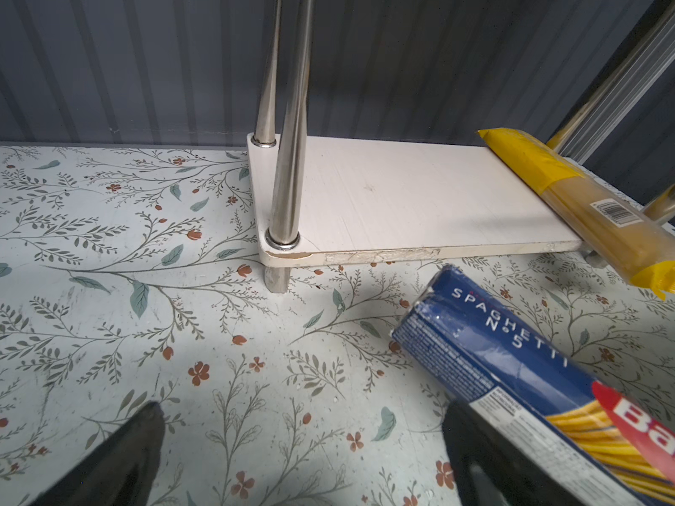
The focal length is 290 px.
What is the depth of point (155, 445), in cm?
8.8
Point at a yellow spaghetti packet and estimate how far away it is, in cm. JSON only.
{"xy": [561, 180], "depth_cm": 35.1}
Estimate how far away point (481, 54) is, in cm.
49.3
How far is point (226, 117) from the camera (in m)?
0.46
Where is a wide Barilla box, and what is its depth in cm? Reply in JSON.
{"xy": [612, 455], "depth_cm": 14.1}
